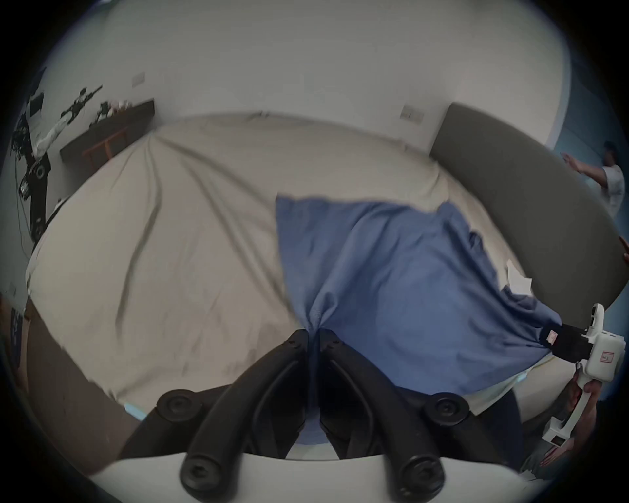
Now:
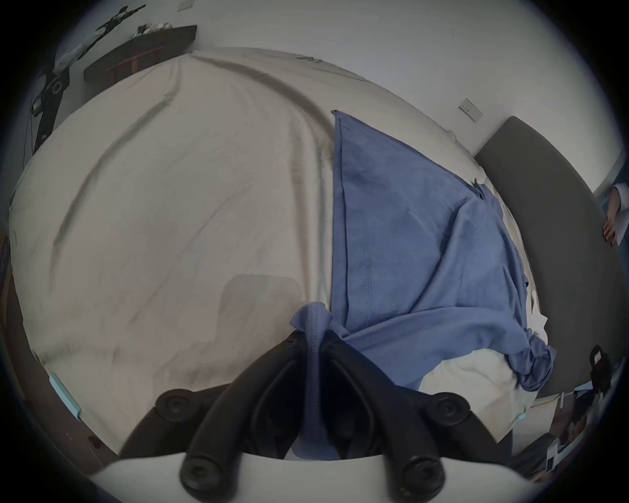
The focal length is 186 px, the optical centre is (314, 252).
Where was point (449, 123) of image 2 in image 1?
[400, 133]
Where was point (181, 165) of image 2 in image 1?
[194, 264]
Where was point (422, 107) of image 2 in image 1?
[372, 128]
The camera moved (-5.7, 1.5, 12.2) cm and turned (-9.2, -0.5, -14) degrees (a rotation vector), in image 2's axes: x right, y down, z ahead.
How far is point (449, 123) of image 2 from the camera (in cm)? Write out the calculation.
In image 1: (400, 133)
Lens distortion: too large to triangulate
Depth ≈ 84.0 cm
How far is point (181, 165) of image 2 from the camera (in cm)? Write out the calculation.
In image 1: (194, 264)
Lens distortion: too large to triangulate
Depth ≈ 14.0 cm
